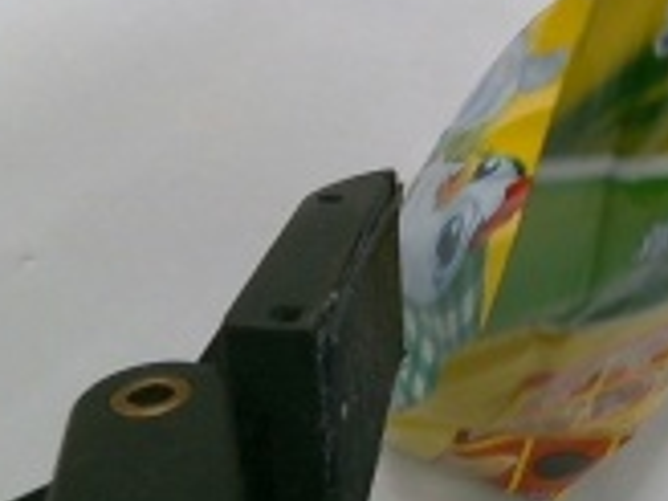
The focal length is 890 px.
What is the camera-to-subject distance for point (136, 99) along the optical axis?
253 mm

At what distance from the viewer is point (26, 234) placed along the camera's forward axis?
229 millimetres

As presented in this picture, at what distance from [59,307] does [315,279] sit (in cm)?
14.9

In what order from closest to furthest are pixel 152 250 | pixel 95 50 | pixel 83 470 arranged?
1. pixel 83 470
2. pixel 152 250
3. pixel 95 50

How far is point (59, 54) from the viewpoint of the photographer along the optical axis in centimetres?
25.8

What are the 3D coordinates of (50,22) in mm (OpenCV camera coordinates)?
(-76, -63, 263)

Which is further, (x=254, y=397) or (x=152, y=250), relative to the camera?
(x=152, y=250)

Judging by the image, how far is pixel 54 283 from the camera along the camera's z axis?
0.732 ft

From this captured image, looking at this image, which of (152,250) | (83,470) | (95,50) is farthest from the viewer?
(95,50)

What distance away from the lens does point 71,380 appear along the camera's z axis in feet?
0.692

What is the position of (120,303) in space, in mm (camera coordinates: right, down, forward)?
(-48, 12, 222)

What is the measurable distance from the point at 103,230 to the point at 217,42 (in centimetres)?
6.9

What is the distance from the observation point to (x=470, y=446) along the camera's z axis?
0.567 feet

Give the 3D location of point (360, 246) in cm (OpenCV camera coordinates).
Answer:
(0.3, 0.0, 9.0)

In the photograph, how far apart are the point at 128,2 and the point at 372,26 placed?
0.071m

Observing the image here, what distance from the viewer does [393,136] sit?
0.257 metres

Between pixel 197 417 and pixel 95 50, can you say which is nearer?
pixel 197 417

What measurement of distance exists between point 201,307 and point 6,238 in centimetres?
4.8

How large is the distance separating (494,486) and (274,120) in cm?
11.7

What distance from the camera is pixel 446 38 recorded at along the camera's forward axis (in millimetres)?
280

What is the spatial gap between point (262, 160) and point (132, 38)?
0.054 metres

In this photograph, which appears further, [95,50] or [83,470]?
[95,50]

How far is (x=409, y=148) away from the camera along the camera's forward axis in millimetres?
256
